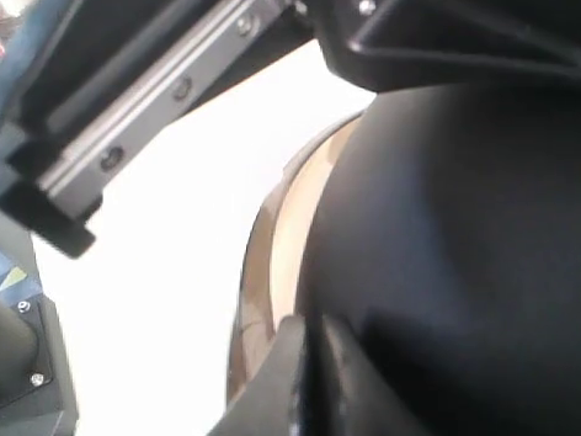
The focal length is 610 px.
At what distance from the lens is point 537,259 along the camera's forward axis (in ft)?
0.31

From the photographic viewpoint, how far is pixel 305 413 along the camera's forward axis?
9.2cm

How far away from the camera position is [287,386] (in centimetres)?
8.9

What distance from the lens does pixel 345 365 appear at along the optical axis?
95 mm

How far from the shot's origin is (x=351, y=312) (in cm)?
12.1

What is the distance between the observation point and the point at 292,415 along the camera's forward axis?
0.269 feet
